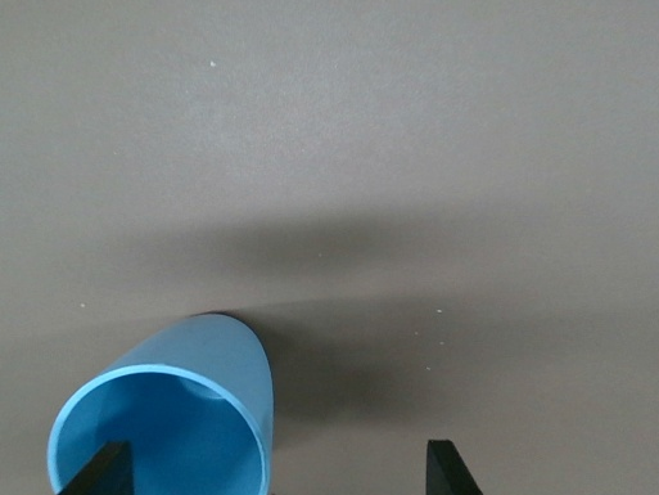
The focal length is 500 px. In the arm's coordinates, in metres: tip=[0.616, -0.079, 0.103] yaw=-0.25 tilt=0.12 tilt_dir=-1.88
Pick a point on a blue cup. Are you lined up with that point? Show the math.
Blue cup: at (186, 397)
Going straight down, the gripper lands at: (294, 336)
Offset right in the picture ≈ -0.058 m
Offset up in the picture ≈ -0.029 m
Picture right, in the arm's axes = (cos(yaw), sin(yaw)) = (cos(-0.25), sin(-0.25)) = (0.969, -0.247)
Picture up, in the arm's axes = (-sin(yaw), cos(yaw)) = (0.247, 0.969)
Move = offset right × picture right + offset up × picture up = -0.058 × (0.969, -0.247) + (-0.029) × (0.247, 0.969) = (-0.063, -0.014) m
New position = tip + move = (0.616, -0.079) + (-0.063, -0.014) = (0.553, -0.093) m
Length of the move = √((-0.063)² + (-0.014)²) = 0.065 m
Lined up (within 0.02 m)? 0.065 ≥ 0.02, so no
